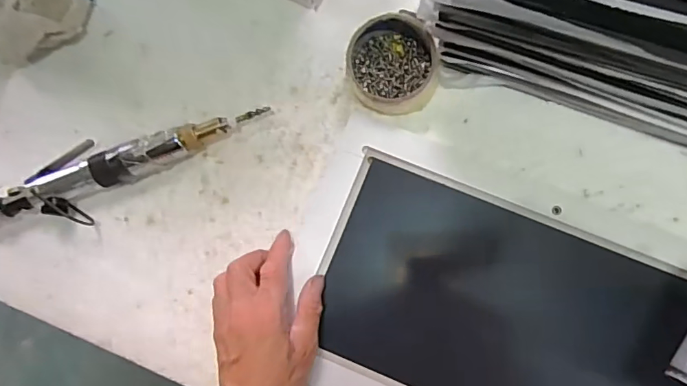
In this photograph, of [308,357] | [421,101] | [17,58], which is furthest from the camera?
[17,58]

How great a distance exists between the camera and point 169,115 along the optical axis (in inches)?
20.37

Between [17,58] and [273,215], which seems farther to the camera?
[17,58]

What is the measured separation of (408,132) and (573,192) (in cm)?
16.7

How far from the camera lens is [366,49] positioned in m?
0.489

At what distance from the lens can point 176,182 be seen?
0.513 metres

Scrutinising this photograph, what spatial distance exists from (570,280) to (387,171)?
0.197m

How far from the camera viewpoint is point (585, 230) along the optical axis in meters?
0.425

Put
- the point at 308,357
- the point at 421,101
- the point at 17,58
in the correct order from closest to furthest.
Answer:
the point at 308,357 < the point at 421,101 < the point at 17,58

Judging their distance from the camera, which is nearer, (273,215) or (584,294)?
(584,294)

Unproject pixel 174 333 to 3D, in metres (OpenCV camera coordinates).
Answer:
(-0.165, 0.140, 0.484)

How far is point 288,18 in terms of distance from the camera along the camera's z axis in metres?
0.516

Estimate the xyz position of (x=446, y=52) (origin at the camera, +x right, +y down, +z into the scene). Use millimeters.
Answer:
(98, -130, 460)

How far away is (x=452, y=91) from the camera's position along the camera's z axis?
1.569 ft

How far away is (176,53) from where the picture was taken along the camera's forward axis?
53.9cm

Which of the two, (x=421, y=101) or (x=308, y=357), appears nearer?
(x=308, y=357)

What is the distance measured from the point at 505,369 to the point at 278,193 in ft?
0.906

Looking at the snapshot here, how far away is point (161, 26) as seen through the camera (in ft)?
1.785

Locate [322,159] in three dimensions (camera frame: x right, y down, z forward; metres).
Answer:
(-0.019, -0.032, 0.486)

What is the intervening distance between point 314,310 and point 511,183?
0.218 meters

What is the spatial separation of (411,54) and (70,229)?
0.383 meters

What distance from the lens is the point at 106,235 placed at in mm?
510

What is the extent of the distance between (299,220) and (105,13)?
0.981 ft
